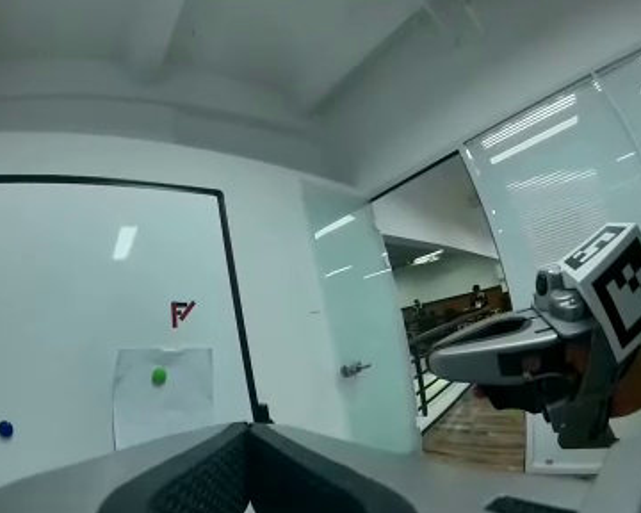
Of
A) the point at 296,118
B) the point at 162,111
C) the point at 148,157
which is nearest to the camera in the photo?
the point at 148,157

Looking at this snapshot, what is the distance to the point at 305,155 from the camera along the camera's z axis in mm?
2443

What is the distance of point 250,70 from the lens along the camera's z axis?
216.5cm

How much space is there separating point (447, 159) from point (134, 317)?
7.972ft

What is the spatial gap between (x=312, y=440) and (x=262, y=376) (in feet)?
4.503

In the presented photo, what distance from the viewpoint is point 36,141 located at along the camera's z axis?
0.867 metres

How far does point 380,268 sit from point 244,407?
80.28 inches

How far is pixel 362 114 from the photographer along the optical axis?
266.5cm

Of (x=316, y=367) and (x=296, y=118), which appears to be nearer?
(x=316, y=367)

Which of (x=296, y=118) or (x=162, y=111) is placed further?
(x=296, y=118)

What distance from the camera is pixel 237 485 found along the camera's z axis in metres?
0.076

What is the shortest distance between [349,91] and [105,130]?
2.382 metres

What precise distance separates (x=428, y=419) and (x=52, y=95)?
14.437 feet

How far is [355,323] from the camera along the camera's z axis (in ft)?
6.466

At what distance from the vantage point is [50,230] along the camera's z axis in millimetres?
363

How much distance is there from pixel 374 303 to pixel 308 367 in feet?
2.918

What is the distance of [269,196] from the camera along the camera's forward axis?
5.975ft

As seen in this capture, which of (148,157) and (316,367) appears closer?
(148,157)

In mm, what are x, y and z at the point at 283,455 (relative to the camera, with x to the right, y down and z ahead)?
(-9, 65, 74)

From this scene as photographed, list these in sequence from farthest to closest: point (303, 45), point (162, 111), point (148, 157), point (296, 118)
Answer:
point (296, 118) > point (303, 45) > point (162, 111) > point (148, 157)

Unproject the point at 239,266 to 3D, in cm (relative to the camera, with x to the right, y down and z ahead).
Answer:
(-44.5, 5.0, 144.6)

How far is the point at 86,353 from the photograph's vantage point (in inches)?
13.72

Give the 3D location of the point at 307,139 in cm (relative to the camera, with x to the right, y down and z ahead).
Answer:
(-9.7, -113.5, 258.2)
